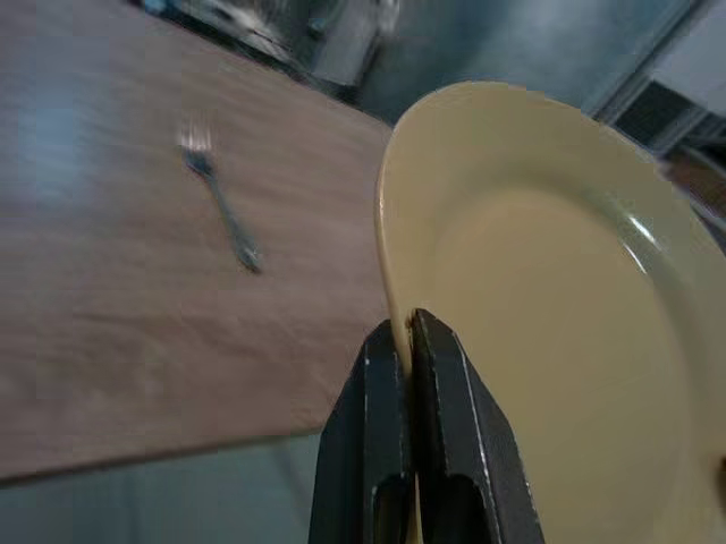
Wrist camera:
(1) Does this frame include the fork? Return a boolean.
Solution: true
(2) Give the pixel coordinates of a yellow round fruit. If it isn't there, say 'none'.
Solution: none
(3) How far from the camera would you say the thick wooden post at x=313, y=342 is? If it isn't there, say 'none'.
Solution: none
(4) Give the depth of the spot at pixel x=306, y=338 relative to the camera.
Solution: 0.320 m
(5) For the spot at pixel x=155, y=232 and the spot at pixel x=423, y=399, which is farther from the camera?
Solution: the spot at pixel x=155, y=232
